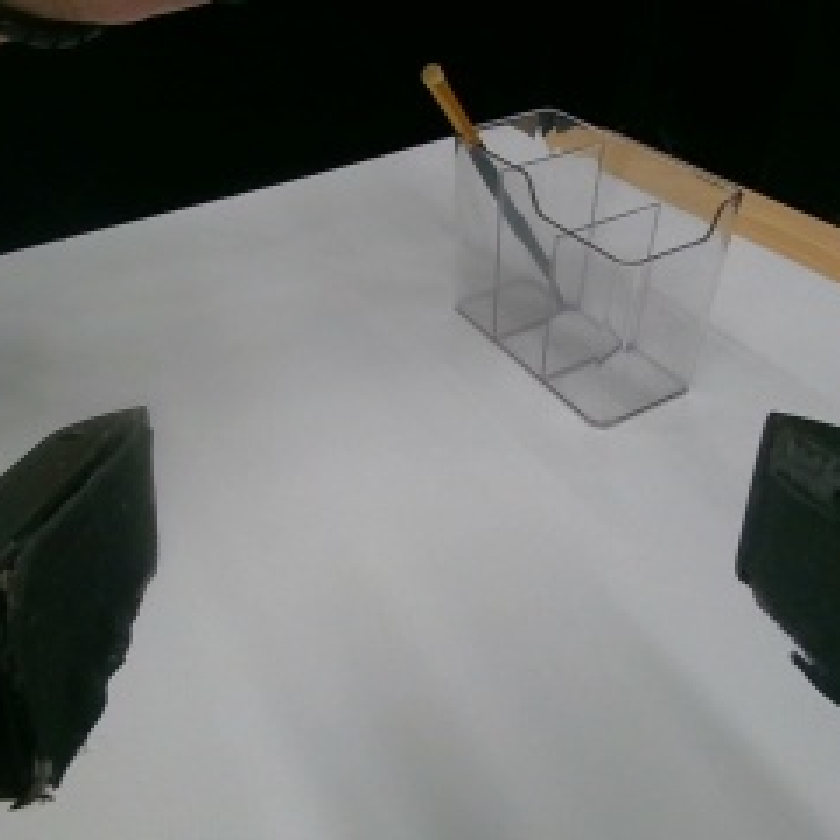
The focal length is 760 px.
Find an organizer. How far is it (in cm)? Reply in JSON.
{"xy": [600, 313], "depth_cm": 31.6}
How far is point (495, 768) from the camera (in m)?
0.23
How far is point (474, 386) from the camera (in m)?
0.38
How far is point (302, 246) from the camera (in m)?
0.51
